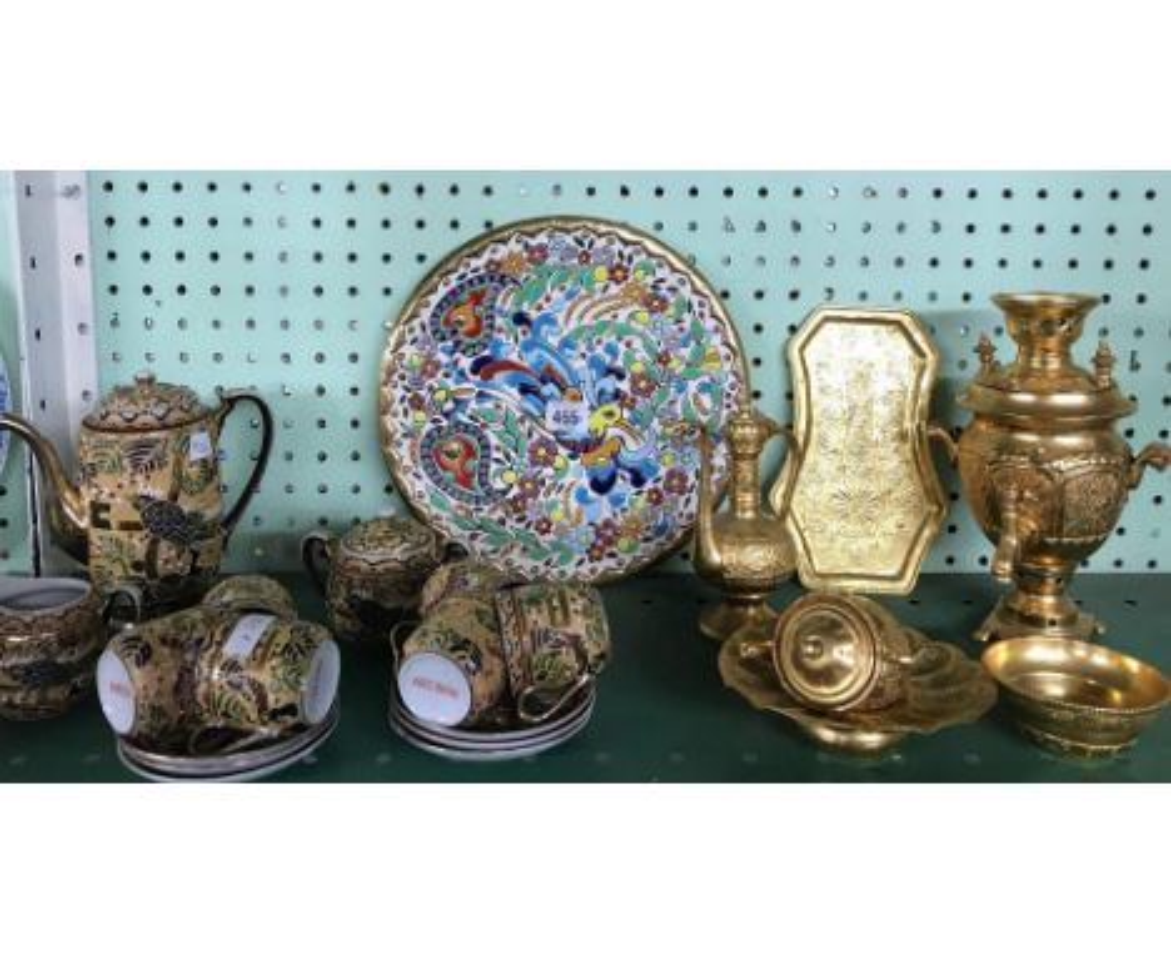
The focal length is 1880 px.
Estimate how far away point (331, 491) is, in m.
1.353
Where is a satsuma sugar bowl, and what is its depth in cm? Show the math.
Position in the image: (371, 571)
Opposite edges: (324, 594), (441, 541)
Size in the image = sqrt((441 - 324)^2 + (594 - 541)^2) = 128 px
Physical size ≈ 8.4 cm
Distance = focal length * physical size / size in the image = 1880 * 8.4 / 128 = 123.4 cm
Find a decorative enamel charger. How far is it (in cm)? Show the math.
Position in the image: (559, 396)
Opposite edges: (481, 559), (636, 231)
Size in the image = sqrt((636 - 481)^2 + (559 - 231)^2) = 363 px
Physical size ≈ 25.4 cm
Distance = focal length * physical size / size in the image = 1880 * 25.4 / 363 = 131.5 cm
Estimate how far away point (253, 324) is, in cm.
132.3
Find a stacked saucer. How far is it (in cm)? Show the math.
Position in the image: (228, 757)
Opposite edges: (128, 769), (336, 727)
Size in the image = sqrt((336 - 128)^2 + (769 - 727)^2) = 212 px
Physical size ≈ 12.0 cm
Distance = focal length * physical size / size in the image = 1880 * 12.0 / 212 = 106.4 cm
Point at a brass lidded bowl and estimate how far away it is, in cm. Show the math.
Position in the image: (839, 651)
Opposite edges: (774, 634), (902, 669)
Size in the image = sqrt((902 - 774)^2 + (669 - 634)^2) = 133 px
Physical size ≈ 8.0 cm
Distance = focal length * physical size / size in the image = 1880 * 8.0 / 133 = 113.1 cm
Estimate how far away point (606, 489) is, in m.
1.323
